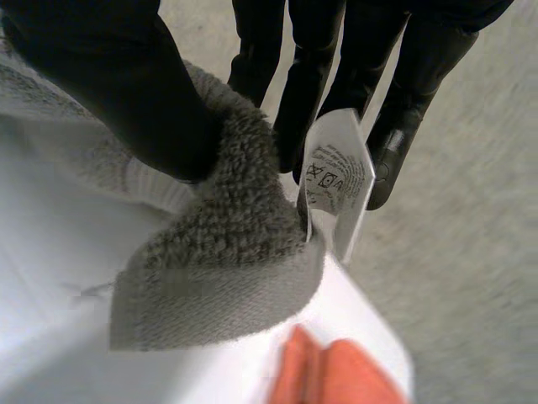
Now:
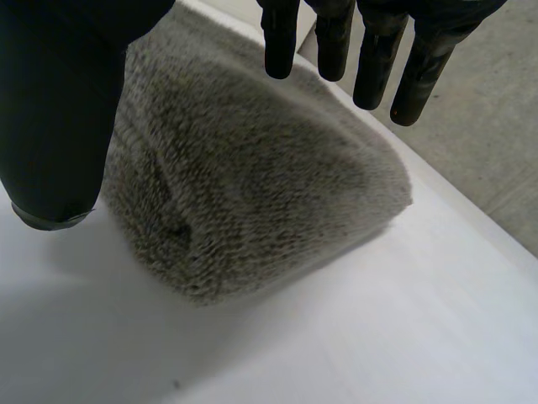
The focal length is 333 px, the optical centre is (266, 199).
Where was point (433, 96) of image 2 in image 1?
[198, 27]
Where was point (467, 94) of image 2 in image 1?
[218, 29]
